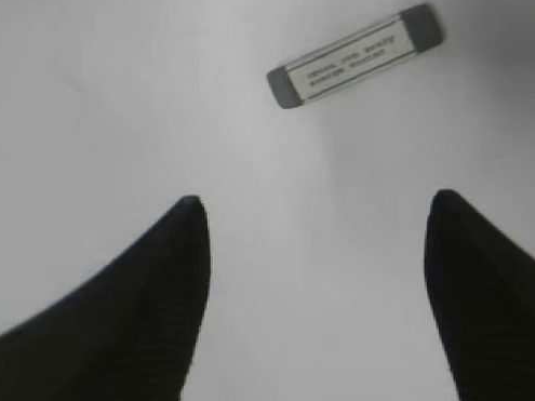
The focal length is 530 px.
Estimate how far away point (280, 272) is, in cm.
21.7
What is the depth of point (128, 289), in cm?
8.1
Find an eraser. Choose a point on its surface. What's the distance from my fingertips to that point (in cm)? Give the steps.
Where the fingertips would meet: pixel (319, 235), depth ≈ 12.1 cm
Eraser: pixel (357, 56), depth ≈ 18.0 cm
Forward = object depth - fingertip depth = 18.0 - 12.1 = 5.9 cm
Right of the fingertips ≈ 1.2 cm
Down from the fingertips ≈ -4.8 cm
Distance = √(forward² + right² + down²) = √(5.9² + 1.2² + (-4.8)²) = 7.7 cm
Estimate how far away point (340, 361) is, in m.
0.23
